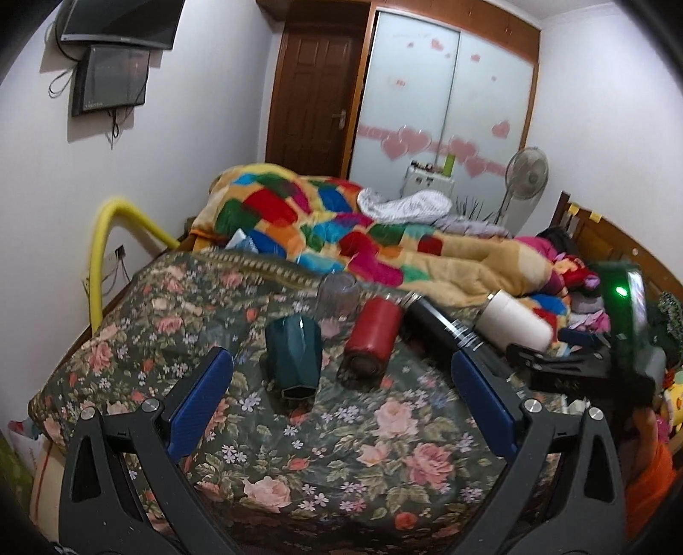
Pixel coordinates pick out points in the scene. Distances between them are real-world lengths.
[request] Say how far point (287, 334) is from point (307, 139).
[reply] In the real scene, point (287, 334) and point (307, 139) are separated by 269.7 centimeters, point to point.
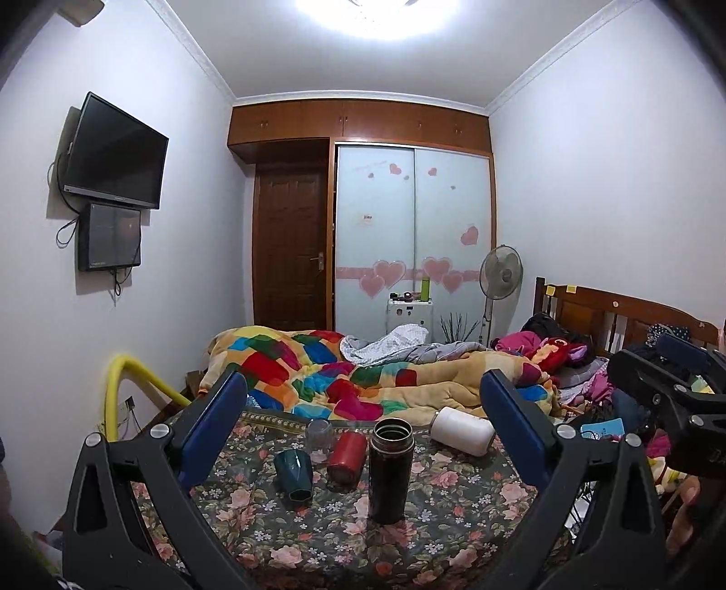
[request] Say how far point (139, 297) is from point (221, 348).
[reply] In the real scene, point (139, 297) and point (221, 348) are separated by 66.3 centimeters, point to point.
